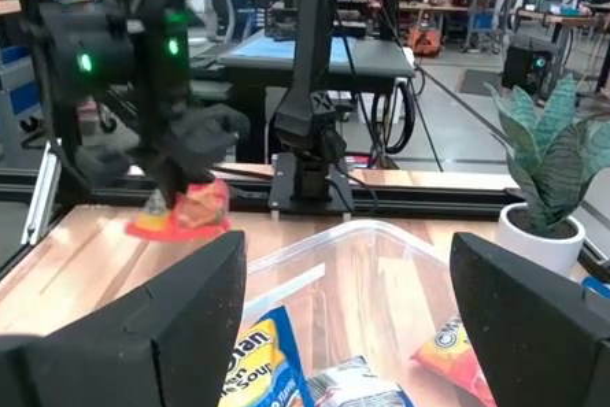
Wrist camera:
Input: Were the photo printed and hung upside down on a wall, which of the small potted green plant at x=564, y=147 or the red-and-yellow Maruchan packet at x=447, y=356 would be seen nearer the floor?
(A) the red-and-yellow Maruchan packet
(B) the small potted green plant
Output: B
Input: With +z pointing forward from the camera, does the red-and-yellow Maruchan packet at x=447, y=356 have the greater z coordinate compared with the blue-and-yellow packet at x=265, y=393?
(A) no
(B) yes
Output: B
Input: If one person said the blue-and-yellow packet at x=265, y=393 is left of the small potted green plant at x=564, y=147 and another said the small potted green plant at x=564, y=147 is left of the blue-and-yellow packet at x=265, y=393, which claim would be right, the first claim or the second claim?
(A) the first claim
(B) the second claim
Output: A
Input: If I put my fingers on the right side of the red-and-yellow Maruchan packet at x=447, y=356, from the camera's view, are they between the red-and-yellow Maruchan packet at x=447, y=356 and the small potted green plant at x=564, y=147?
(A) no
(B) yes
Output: B
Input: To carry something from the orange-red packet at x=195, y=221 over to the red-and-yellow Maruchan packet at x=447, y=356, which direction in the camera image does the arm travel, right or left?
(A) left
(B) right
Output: B
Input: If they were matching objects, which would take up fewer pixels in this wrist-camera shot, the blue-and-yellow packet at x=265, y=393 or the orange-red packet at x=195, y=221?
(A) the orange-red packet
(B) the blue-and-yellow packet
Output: A
